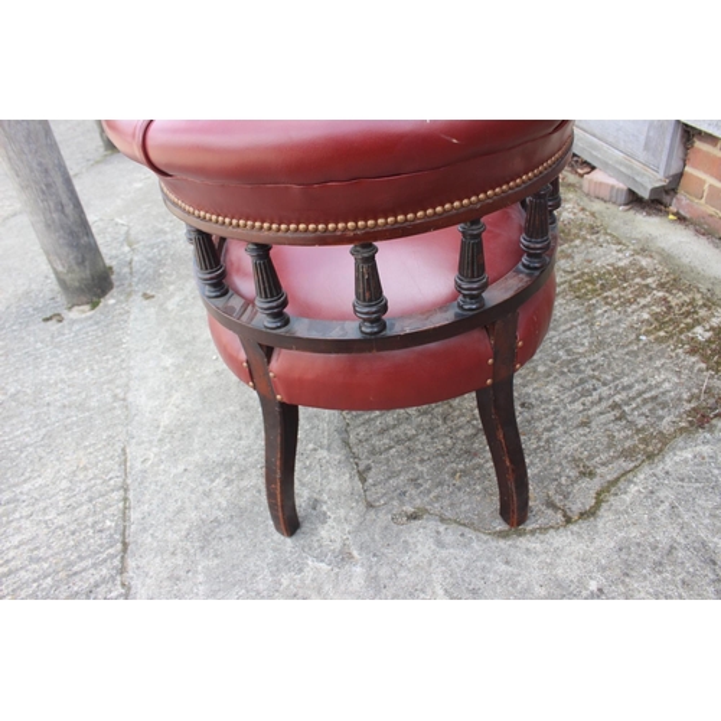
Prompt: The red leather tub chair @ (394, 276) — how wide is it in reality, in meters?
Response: 0.593m.

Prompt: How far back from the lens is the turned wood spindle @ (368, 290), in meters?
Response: 1.253m.

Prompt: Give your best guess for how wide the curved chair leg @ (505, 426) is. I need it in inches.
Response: 2.1in.

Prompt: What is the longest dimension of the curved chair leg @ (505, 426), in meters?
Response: 0.332m.

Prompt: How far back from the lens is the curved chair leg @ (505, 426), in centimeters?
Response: 153.0cm.

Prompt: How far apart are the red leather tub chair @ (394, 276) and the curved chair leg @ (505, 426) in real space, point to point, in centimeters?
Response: 33.0cm.

